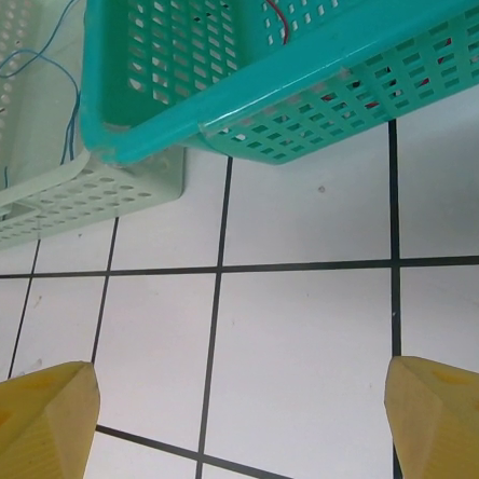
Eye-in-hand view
Question: Relative to my gripper, is the teal basket located at 190,66 on the left or the right?
Answer: left

Question: Is the pale green basket located at 5,166 located at the right of the gripper, in this picture? Answer yes or no.
Answer: no

Question: Given the gripper's current pointing direction, how far ahead of the fingertips is the teal basket located at 190,66 in cm?
Answer: around 17.8 cm

Question: How far ahead of the fingertips is the pale green basket located at 5,166, measured along the gripper's pointing direction in cm?
Answer: around 34.5 cm

Question: The teal basket located at 190,66: how far above or below the gripper axis, as the wrist camera sees it in cm?
Answer: up 4.6 cm

